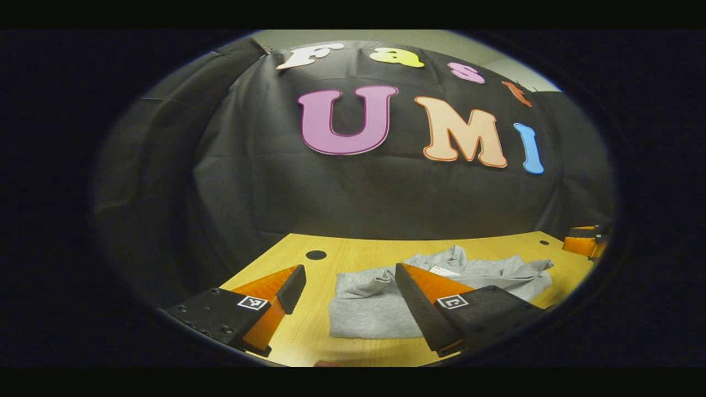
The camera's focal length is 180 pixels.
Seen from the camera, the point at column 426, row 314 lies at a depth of 70 millimetres.
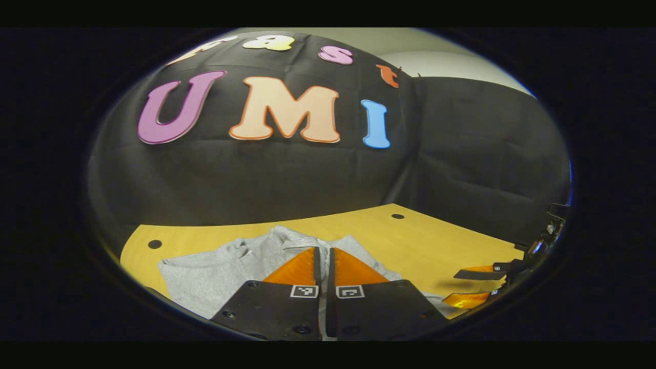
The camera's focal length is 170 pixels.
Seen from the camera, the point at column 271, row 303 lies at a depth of 52 millimetres.
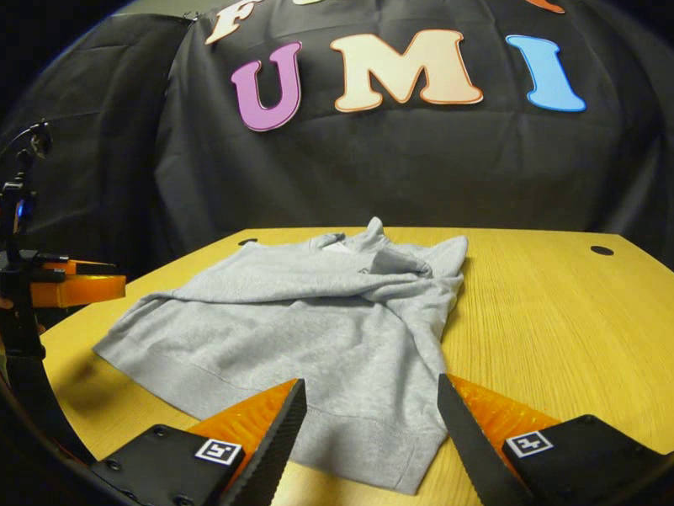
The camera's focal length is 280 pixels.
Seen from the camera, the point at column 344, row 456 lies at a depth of 123 millimetres.
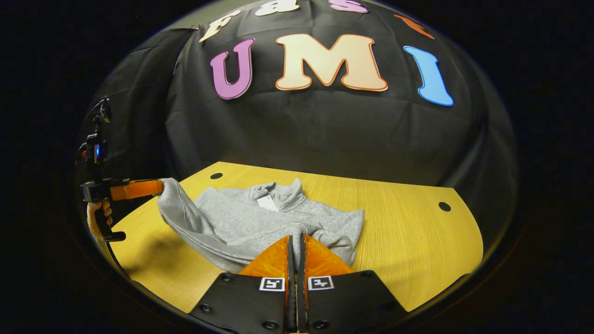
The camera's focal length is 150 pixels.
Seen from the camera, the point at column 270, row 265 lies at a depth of 86 millimetres.
